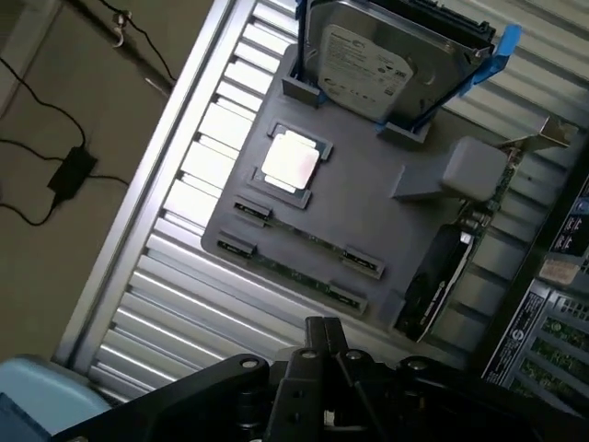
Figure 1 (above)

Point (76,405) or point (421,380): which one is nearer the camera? Point (421,380)
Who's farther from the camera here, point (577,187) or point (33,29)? Point (33,29)
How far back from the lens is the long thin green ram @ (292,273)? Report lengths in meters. About 0.336 meters
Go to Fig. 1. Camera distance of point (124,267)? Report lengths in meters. About 0.346 meters
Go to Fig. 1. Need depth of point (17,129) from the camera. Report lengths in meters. About 1.185 meters
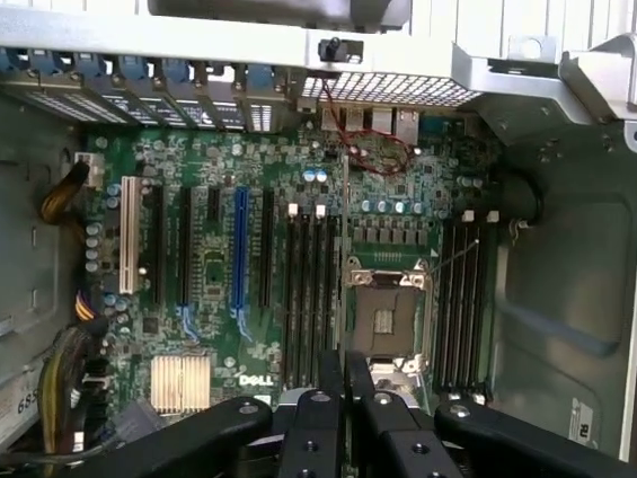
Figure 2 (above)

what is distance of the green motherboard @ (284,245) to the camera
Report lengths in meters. About 0.346 meters
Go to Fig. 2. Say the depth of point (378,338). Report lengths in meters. About 0.360 meters
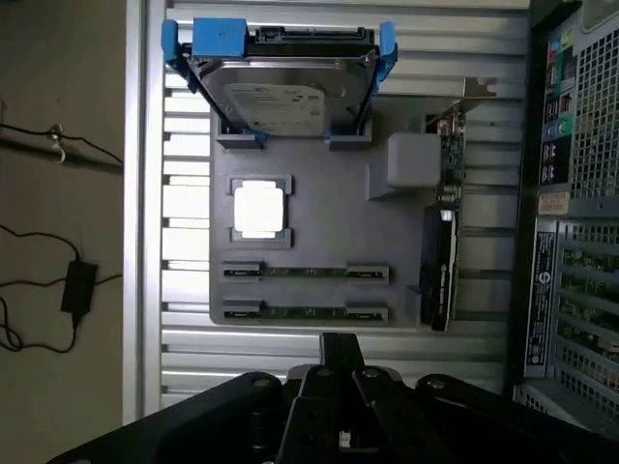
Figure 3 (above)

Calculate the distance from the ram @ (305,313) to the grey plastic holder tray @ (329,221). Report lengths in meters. About 0.086 meters
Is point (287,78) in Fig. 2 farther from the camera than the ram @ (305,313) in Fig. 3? No
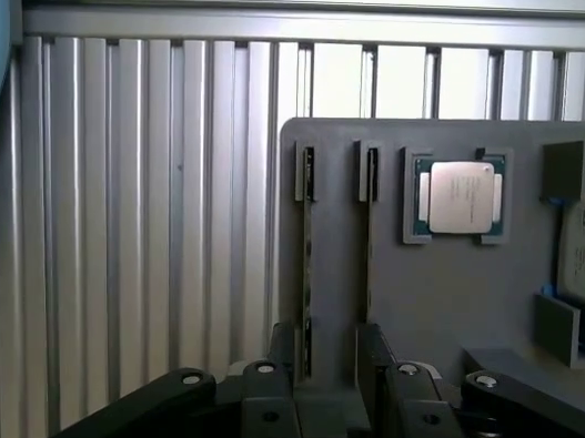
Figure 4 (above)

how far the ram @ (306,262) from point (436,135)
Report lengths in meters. About 0.111 meters
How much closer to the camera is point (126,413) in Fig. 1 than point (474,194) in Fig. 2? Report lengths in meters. 0.282 meters
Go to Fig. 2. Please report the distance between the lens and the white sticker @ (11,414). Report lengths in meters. About 0.256 meters
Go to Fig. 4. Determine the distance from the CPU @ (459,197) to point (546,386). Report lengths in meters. About 0.111 meters
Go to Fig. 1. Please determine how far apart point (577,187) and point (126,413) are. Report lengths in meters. About 0.379 meters
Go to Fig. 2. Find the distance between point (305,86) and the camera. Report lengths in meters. About 0.237 meters
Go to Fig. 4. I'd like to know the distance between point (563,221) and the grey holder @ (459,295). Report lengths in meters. About 0.077 meters
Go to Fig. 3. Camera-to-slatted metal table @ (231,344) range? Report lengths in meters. About 0.357 meters
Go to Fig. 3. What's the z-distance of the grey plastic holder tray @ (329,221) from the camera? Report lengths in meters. About 0.342 meters
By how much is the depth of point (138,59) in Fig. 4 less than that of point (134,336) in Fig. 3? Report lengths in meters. 0.087 meters
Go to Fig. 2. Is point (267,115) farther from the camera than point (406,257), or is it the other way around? Point (406,257)
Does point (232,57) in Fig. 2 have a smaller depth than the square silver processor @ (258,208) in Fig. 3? Yes
